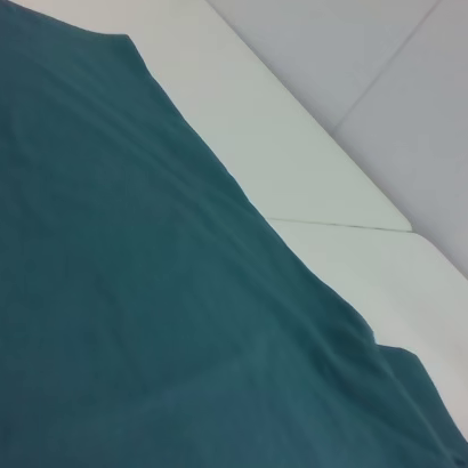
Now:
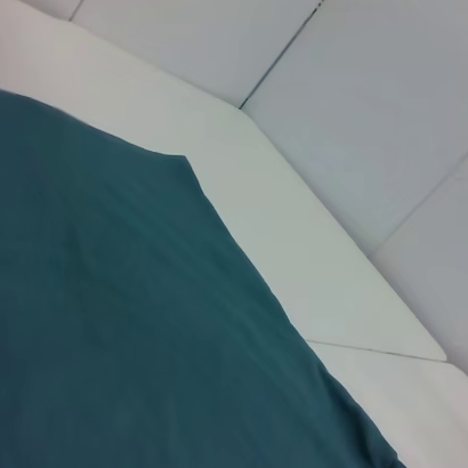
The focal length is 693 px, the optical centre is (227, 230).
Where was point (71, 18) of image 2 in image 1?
out of view
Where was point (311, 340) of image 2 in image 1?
[272, 219]
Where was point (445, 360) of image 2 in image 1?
[410, 230]
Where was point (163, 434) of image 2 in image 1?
[118, 320]
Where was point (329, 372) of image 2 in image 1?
[291, 250]
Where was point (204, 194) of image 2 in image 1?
[151, 75]
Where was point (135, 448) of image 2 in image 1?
[87, 336]
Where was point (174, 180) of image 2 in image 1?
[116, 62]
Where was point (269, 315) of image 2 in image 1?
[227, 196]
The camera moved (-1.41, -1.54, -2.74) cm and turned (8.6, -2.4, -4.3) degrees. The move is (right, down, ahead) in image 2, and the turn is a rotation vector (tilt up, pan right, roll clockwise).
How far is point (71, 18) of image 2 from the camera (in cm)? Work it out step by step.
Same point in image 1: out of view, so can't triangulate
Depth by eye ≈ 94.4 cm
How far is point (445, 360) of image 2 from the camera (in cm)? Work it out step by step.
Same point in image 1: (410, 230)
Lens distortion: small
With the camera's turn undone = (410, 230) rotated by (-8.6, 2.4, 4.3) degrees = (440, 351)
Disparity in y = 351 - 360 = -9 px, too small to triangulate
Depth by eye ≈ 89.9 cm
